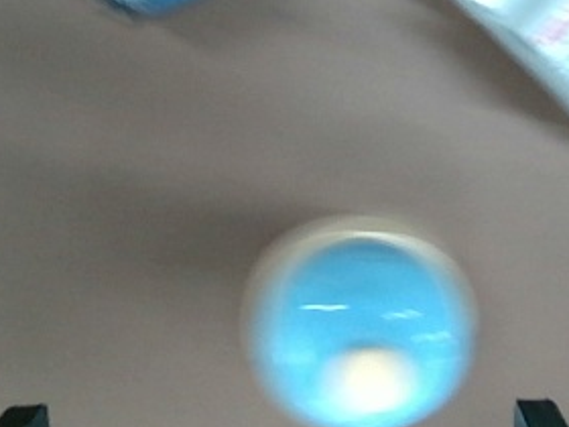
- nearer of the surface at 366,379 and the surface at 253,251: the surface at 366,379
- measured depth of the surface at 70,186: 241 mm
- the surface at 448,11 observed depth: 219 mm
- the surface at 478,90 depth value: 227 mm
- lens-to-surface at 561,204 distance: 239 mm
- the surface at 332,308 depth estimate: 214 mm
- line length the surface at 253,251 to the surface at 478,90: 84 mm
